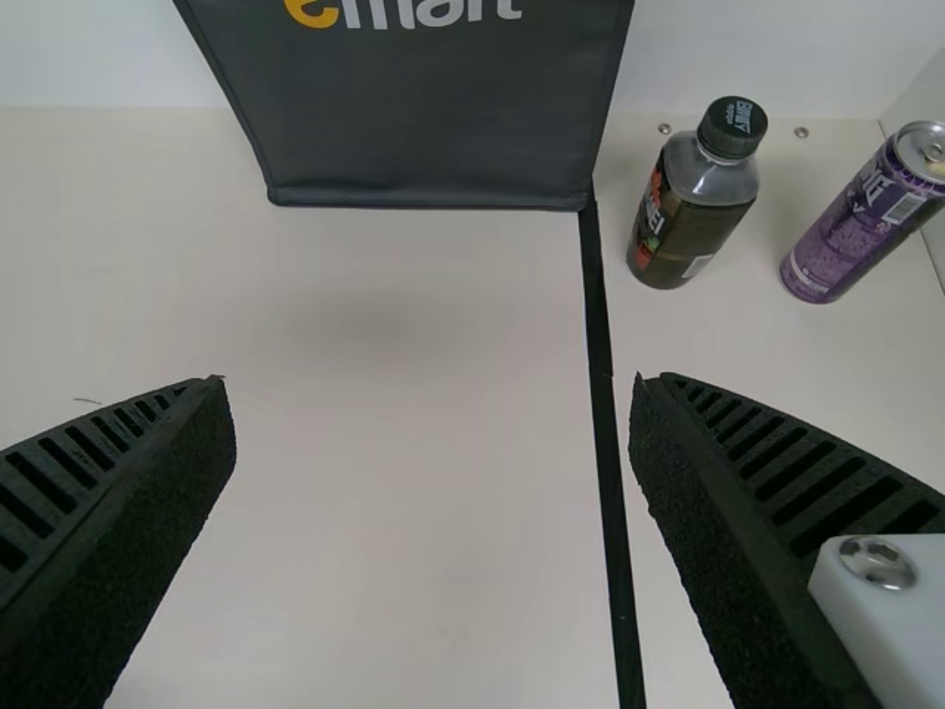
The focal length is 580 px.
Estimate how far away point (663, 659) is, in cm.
38.7
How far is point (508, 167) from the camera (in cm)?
50.9
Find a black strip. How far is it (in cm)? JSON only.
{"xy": [606, 429], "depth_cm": 45.6}
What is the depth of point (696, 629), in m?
0.40
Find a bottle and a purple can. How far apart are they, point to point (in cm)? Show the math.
Bottle: at (694, 200), depth ≈ 40.5 cm
Purple can: at (863, 214), depth ≈ 41.7 cm
Gap across the image ≈ 12.8 cm
Depth gap = 41.7 - 40.5 = 1.2 cm
Total distance = √(gap across the image² + depth gap²) = √(12.8² + 1.2²) = 12.9 cm
